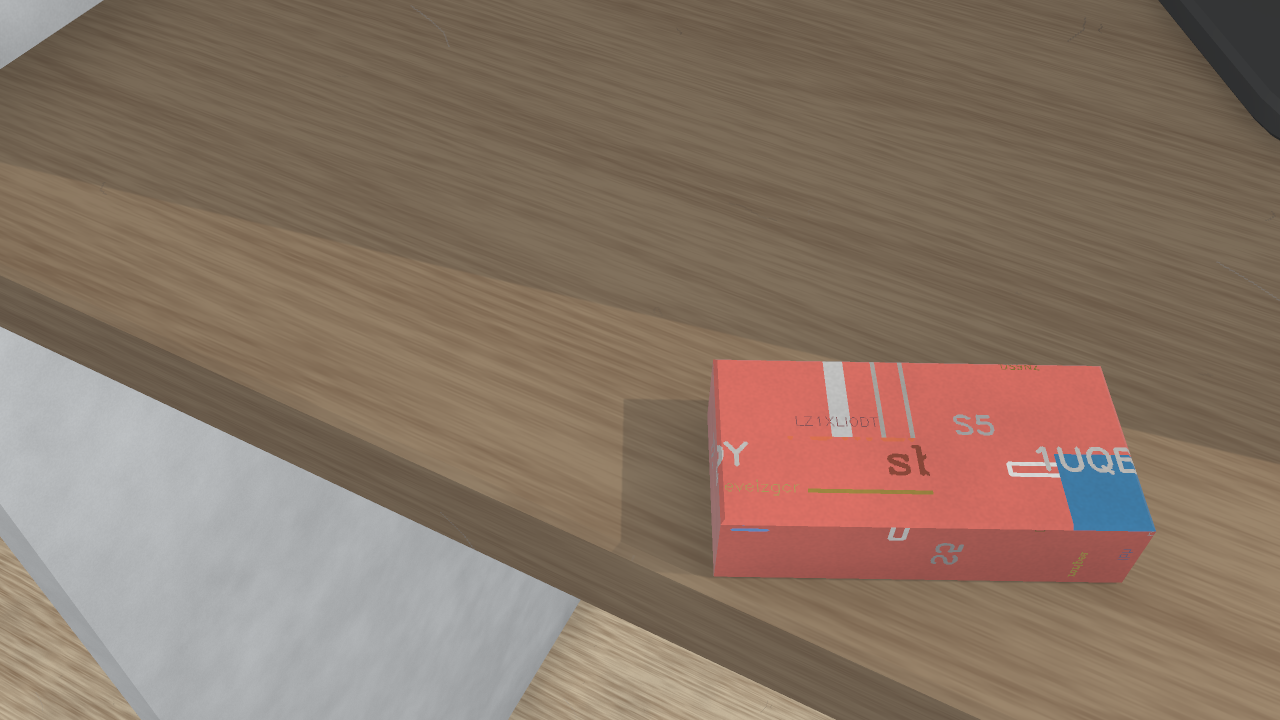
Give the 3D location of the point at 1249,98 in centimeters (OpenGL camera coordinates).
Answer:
(17.2, 7.4, -32.1)

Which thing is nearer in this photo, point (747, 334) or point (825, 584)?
point (825, 584)

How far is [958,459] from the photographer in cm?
21.8

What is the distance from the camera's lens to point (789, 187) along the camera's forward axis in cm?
30.0

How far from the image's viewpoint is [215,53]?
1.097 feet

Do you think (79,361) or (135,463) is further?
(135,463)

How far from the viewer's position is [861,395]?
0.748 feet

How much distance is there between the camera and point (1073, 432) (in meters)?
0.223

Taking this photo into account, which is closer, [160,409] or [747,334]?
[747,334]

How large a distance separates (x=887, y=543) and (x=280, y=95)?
21.4 centimetres

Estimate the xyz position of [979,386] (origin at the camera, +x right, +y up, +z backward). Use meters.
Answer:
(0.069, -0.005, -0.230)

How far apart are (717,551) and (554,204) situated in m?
0.115

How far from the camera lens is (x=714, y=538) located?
0.223 meters

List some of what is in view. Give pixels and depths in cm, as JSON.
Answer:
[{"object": "box", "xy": [920, 472], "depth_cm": 21.6}]

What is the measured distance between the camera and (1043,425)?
224 millimetres

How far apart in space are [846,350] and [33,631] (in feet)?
3.534

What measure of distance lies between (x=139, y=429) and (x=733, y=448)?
0.305 m

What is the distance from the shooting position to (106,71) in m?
0.328
